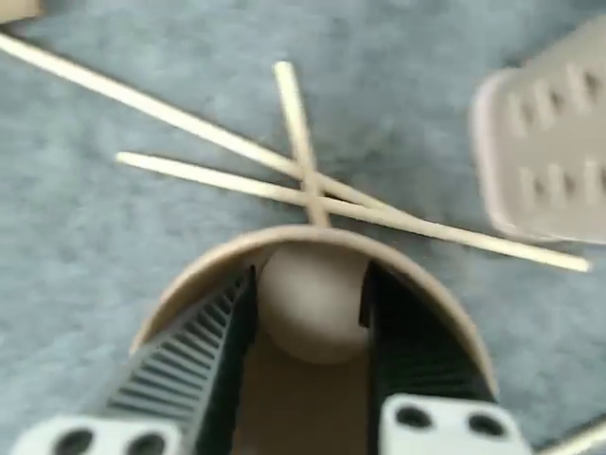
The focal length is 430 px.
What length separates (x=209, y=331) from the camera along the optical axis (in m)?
0.10

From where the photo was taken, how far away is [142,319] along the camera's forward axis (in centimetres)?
16.2

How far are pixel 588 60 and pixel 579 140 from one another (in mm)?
22

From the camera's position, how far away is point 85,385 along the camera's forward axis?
166 mm

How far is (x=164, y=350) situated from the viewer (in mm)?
95

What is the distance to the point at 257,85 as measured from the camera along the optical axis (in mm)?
157

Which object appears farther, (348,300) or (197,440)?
(348,300)

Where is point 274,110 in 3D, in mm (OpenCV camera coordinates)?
(-7, -41, 158)

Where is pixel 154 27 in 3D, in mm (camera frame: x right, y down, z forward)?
(-49, -70, 154)

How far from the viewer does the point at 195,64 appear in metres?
0.15

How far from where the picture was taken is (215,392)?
0.09 meters

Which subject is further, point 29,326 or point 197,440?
point 29,326

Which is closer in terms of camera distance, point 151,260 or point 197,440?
point 197,440

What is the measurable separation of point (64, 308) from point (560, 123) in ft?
0.60

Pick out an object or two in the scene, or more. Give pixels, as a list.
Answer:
- paper cup (301, 408)

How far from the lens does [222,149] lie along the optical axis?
0.515 ft

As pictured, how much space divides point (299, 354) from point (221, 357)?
73 millimetres

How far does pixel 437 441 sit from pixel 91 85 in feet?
0.49
